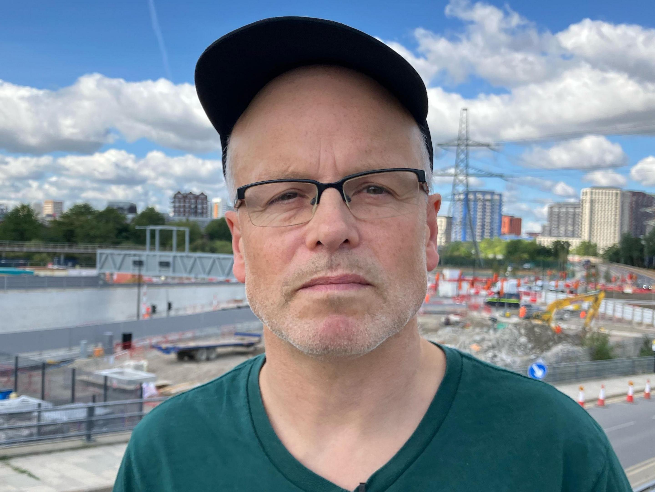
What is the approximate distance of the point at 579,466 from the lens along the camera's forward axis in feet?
5.25

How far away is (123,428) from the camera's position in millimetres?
16059

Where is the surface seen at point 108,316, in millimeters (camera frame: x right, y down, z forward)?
(-19701, 6306, 53020)

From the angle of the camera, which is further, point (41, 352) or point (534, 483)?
point (41, 352)

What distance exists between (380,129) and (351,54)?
0.21 meters

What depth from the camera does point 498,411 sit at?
1674 millimetres

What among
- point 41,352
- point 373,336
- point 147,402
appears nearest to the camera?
point 373,336

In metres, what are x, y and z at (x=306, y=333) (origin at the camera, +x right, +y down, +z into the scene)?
(-0.05, 0.21, 1.46)

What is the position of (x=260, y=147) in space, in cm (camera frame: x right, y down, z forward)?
(-18, -27, 163)

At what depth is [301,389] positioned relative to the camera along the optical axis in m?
1.70

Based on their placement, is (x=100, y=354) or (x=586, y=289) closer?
(x=100, y=354)

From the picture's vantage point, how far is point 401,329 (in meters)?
1.58

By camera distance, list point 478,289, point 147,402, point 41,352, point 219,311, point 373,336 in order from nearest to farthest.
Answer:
point 373,336 < point 147,402 < point 41,352 < point 219,311 < point 478,289

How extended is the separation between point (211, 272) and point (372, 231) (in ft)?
159

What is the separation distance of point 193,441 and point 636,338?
1579 inches

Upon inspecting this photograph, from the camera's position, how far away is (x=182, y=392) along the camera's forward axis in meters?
1.97

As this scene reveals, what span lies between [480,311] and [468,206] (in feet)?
41.3

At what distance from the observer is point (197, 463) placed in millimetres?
1659

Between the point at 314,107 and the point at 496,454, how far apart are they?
1024mm

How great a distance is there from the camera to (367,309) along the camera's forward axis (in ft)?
4.76

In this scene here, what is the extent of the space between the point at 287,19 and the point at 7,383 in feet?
82.4

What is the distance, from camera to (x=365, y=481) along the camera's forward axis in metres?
1.54
